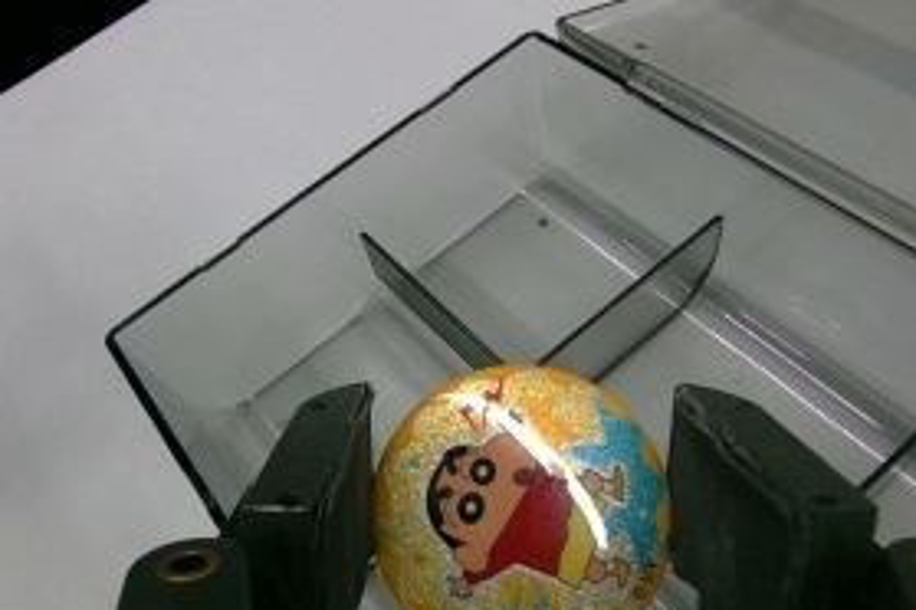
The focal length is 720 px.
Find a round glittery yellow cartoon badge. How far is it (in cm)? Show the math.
Pixel: (520, 493)
Endpoints: (375, 518), (668, 518)
Span in pixels = 668 - 375 = 293 px
Actual span ≈ 3.7 cm
Depth = focal length * actual span / span in pixels = 720 * 3.7 / 293 = 9.1 cm
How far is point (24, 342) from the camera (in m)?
0.220
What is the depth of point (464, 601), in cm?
8.4
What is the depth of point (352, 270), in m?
0.182
